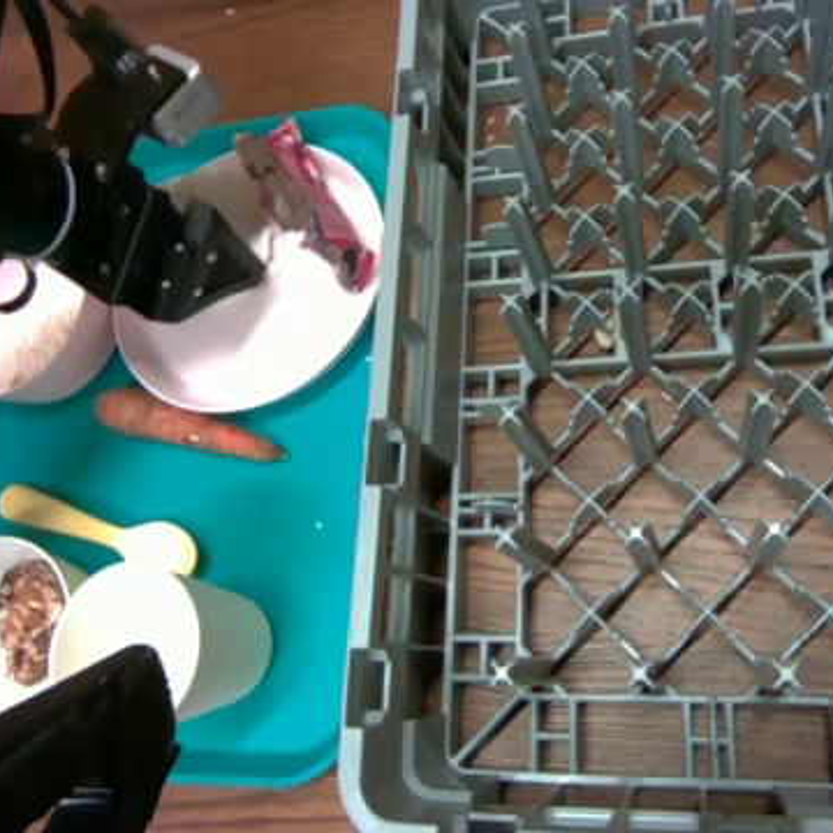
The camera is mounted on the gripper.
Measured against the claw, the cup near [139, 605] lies left.
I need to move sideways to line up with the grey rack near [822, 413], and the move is fourteen centimetres right.
